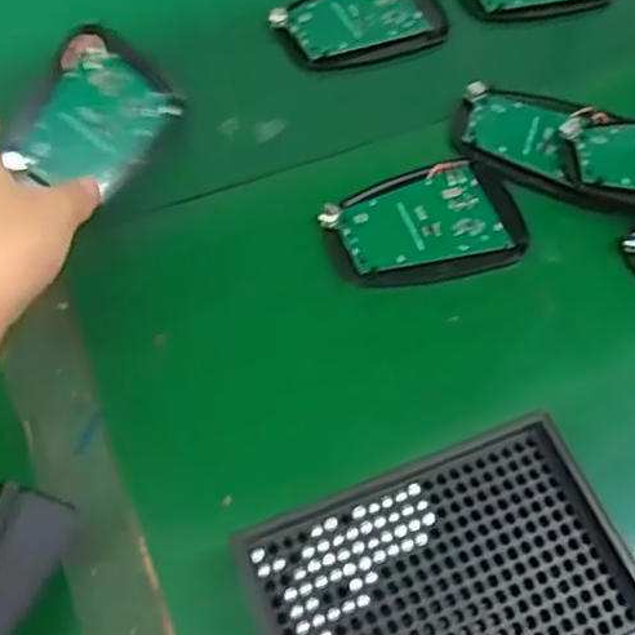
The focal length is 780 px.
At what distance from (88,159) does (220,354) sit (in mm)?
111

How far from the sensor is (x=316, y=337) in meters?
0.38

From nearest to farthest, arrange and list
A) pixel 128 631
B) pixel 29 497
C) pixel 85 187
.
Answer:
pixel 29 497 → pixel 128 631 → pixel 85 187

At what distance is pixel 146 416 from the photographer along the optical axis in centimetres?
35.8

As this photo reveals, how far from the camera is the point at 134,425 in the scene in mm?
356

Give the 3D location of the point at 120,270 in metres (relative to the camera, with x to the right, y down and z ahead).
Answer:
(-0.092, -0.022, 0.362)

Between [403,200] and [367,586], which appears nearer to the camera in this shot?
[367,586]

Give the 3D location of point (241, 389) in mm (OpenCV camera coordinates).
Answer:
(-36, 34, 373)

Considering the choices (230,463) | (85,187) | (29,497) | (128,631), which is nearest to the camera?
(29,497)

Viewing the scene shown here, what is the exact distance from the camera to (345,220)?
1.236 feet

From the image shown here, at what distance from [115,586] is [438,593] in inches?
4.78

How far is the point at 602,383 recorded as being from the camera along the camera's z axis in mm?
357

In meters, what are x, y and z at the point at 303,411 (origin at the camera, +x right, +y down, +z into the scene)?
(-0.007, 0.045, 0.377)

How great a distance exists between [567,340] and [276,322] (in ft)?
0.45

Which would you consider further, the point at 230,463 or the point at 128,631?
the point at 230,463

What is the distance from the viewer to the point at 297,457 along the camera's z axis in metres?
0.37

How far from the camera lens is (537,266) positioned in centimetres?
38.0

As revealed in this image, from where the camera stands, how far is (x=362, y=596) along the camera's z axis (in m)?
0.29

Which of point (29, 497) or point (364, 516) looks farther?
point (364, 516)

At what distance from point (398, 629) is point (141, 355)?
0.17m

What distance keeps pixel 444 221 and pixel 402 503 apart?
14.5cm

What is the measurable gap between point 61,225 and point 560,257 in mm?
233

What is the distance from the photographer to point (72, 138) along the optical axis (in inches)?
14.38
